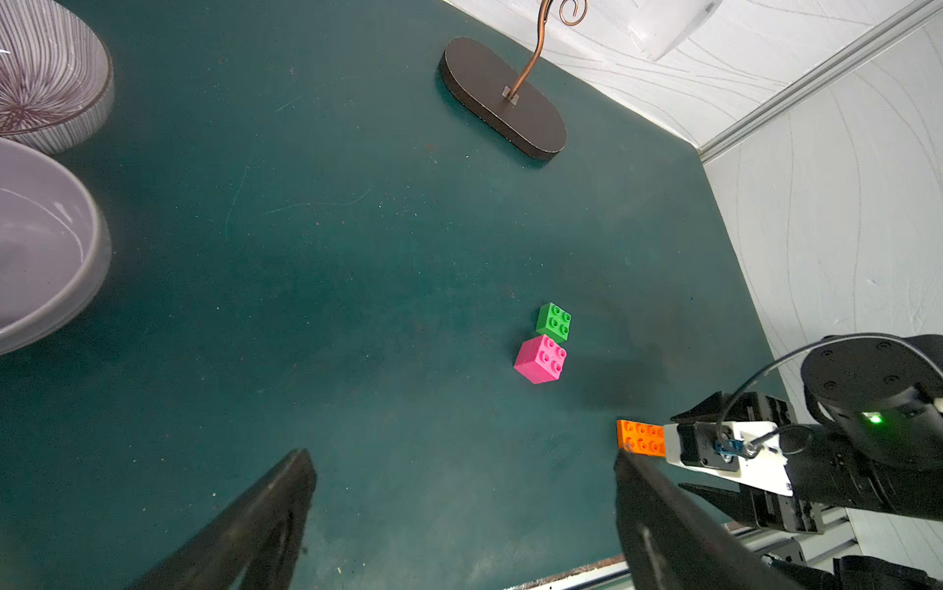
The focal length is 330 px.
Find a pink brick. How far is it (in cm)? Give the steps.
Location: (541, 357)
Edges: (532, 382), (549, 338)
Size in the image = √((549 − 532)² + (382 − 338)²) = 47 px
True size ≈ 4.9 cm
Depth = focal length × true size ÷ size in the image = 330 × 4.9 ÷ 47 = 34.4 cm
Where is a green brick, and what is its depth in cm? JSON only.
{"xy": [555, 318], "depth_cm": 37.0}
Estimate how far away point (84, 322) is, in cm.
21.1
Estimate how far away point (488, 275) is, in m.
0.373
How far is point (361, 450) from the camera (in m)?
0.257
